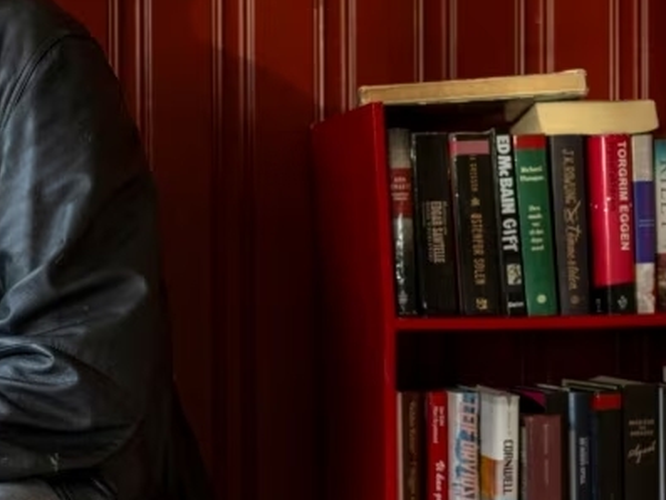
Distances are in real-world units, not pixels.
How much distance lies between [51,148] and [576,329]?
0.96 m

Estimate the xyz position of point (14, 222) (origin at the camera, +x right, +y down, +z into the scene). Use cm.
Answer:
(-37, -3, 151)

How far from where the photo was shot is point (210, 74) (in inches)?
80.3

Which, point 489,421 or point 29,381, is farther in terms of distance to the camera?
point 489,421

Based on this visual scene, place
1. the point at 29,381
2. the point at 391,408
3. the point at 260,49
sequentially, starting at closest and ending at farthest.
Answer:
the point at 29,381 < the point at 391,408 < the point at 260,49

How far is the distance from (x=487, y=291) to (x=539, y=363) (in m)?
0.37

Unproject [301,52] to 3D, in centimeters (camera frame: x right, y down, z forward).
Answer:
(-5, -31, 207)

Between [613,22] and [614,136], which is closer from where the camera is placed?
[614,136]

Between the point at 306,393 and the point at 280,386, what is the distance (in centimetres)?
4

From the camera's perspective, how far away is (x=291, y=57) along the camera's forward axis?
2.07 m

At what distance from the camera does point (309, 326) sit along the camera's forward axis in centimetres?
209

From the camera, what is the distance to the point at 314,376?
210cm

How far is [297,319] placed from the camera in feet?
6.85

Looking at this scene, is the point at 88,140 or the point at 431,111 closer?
the point at 88,140

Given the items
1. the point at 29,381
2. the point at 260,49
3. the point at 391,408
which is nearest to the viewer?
the point at 29,381

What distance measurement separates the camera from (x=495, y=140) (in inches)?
71.6

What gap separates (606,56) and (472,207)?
0.52 m

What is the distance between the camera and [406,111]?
1856 mm

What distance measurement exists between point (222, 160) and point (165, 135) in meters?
0.10

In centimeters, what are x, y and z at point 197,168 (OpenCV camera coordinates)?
(-21, -13, 204)

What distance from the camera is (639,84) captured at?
2.19 m

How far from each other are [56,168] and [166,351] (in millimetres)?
262

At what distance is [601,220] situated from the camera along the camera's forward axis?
185cm
